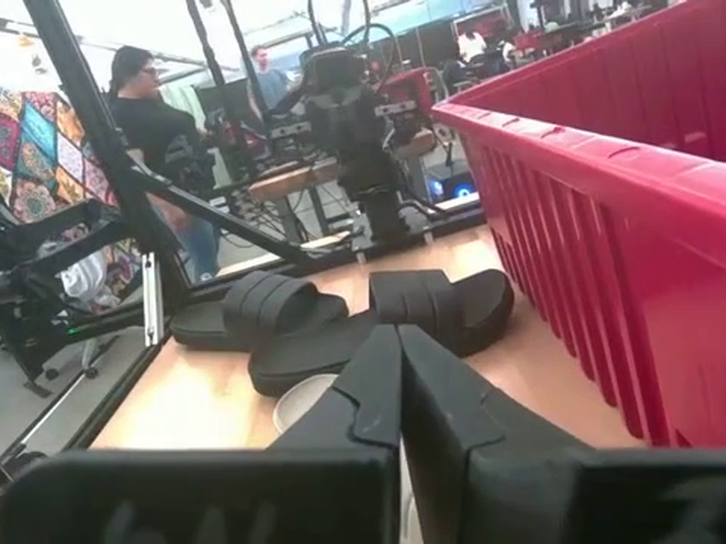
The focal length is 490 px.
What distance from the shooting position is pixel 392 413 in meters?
0.067

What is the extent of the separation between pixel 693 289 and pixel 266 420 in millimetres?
365

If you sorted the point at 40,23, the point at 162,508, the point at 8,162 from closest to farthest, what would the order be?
the point at 162,508 → the point at 40,23 → the point at 8,162

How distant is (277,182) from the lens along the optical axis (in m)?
2.019

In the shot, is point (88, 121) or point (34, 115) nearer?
point (88, 121)

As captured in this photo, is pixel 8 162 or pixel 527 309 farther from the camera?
pixel 8 162

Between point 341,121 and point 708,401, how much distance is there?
17.65 inches

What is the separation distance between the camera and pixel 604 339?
0.285 metres

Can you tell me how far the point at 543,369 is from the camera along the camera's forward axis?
15.61 inches

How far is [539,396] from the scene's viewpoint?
0.370 metres

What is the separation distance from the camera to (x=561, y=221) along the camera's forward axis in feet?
0.933

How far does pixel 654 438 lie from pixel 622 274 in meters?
0.105

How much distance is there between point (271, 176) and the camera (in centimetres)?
214.4

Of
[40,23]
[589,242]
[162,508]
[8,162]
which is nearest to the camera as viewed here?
[162,508]

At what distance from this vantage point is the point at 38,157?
3341 millimetres

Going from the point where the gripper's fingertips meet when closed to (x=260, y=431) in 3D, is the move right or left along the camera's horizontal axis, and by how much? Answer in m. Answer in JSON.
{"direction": "left", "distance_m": 0.099}

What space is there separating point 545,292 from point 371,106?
0.292 metres

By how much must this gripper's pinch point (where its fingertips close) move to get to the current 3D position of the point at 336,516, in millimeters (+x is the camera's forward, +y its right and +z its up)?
(-75, -11, 1)

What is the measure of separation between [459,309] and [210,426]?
25.9cm

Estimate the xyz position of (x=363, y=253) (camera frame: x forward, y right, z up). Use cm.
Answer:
(75.1, 0.1, 2.9)

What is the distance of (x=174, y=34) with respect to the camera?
383.1 cm

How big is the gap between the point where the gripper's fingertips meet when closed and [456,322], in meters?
0.333

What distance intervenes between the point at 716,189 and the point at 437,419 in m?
0.093

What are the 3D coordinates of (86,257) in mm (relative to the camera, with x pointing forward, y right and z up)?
(902, -515, 27)

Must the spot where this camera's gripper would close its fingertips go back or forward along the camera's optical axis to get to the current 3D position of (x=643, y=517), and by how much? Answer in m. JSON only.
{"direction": "back", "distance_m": 0.074}

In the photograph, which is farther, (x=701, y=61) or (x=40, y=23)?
(x=40, y=23)

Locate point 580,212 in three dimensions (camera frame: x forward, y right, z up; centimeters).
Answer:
(25.2, 11.1, 3.1)
